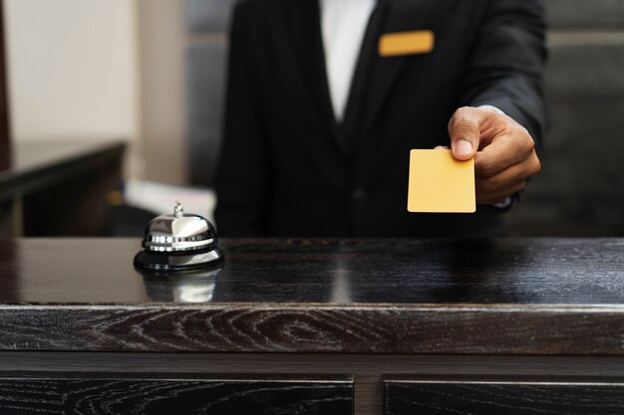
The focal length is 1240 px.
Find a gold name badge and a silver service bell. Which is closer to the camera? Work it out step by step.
Gold name badge: pixel (406, 43), depth ~ 178.6 cm
Silver service bell: pixel (178, 243), depth ~ 106.8 cm
Compare the depths: 106.8 < 178.6
Closer: silver service bell
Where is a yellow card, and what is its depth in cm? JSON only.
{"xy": [441, 183], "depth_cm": 103.7}
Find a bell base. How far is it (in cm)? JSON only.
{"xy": [178, 260], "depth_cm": 106.5}
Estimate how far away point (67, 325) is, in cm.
97.0
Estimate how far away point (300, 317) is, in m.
0.963
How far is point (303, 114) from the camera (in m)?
1.862
